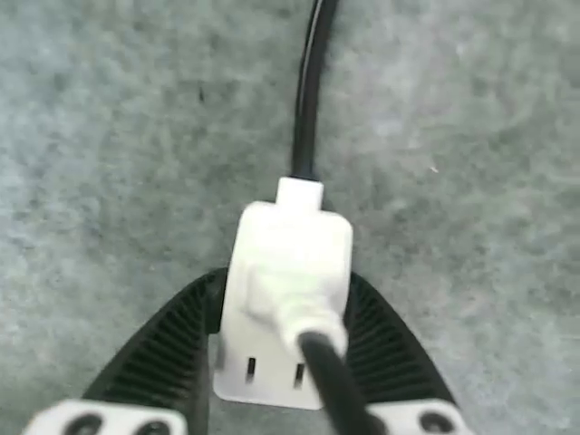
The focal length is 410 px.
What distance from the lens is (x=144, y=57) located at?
0.374 feet

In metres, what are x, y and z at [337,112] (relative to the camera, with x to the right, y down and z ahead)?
(0.014, -0.028, 0.114)

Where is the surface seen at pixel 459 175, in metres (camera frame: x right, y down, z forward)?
(0.050, -0.011, 0.118)

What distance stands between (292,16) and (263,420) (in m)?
0.13

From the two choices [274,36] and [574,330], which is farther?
[574,330]

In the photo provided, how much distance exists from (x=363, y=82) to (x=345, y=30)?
0.046 ft

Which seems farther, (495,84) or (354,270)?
(354,270)

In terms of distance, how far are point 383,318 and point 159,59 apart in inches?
3.60

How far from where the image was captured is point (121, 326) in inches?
5.41

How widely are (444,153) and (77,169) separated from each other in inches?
4.19

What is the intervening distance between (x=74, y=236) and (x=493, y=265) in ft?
0.42

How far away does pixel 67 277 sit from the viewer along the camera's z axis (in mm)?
132

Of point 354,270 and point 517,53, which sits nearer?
point 517,53

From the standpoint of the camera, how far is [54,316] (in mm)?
138

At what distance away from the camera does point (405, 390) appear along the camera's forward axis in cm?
8.3

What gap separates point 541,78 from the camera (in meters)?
0.11

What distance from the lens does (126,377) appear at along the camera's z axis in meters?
0.08

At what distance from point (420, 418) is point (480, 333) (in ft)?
0.23

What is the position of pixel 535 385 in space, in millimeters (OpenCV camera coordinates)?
(84, 58, 138)

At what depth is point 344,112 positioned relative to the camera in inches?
4.48

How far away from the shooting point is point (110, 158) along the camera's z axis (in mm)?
121
